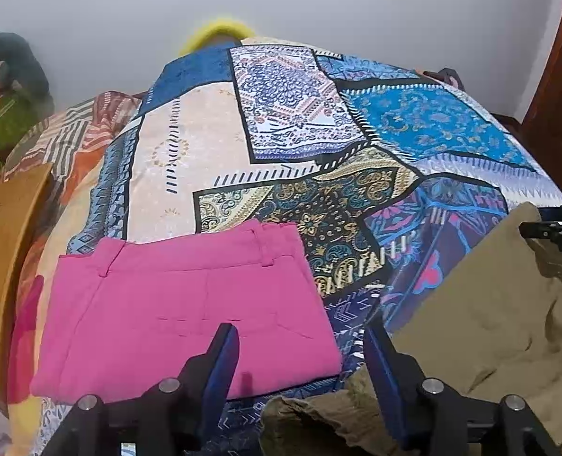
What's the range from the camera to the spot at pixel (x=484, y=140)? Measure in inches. 13.7
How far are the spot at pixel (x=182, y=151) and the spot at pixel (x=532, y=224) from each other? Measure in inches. 17.1
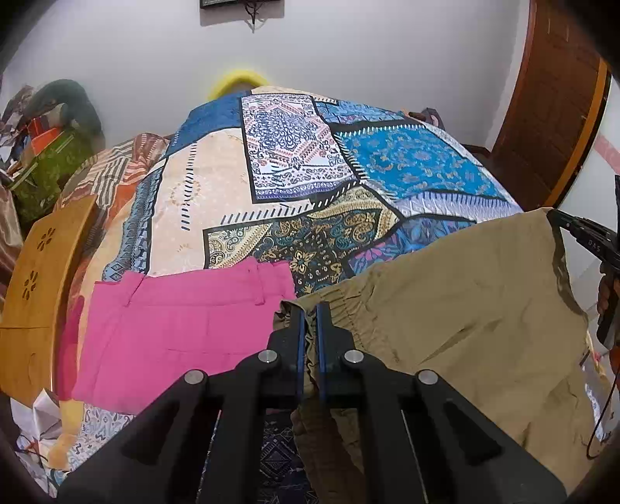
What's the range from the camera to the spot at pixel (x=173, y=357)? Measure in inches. 6.7
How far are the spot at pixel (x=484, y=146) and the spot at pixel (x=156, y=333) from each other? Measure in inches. 101.8
